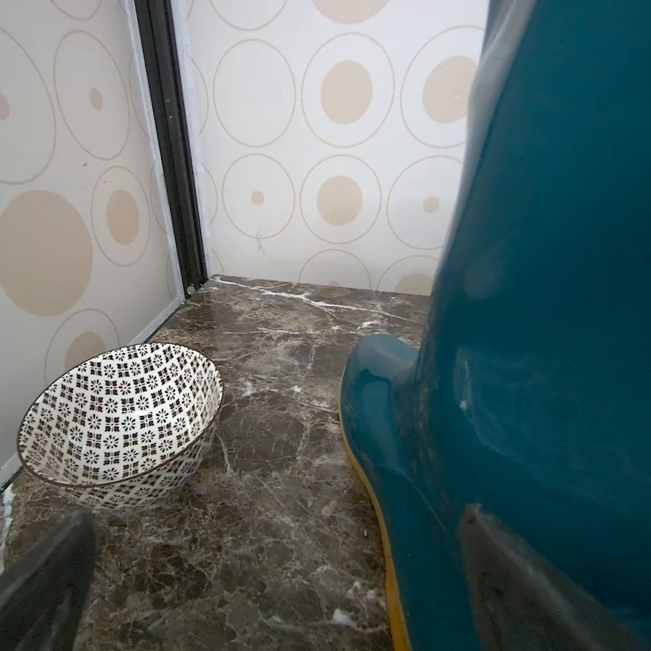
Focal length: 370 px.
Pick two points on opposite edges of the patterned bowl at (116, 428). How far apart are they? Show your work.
Actual size ~ 11.4 cm
Edges: (76, 499), (171, 343)
Size in pixels = sqrt((171 - 76)**2 + (499 - 343)**2) = 183 px
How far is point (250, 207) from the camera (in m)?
0.507
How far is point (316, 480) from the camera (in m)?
0.246
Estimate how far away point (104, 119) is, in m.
0.382
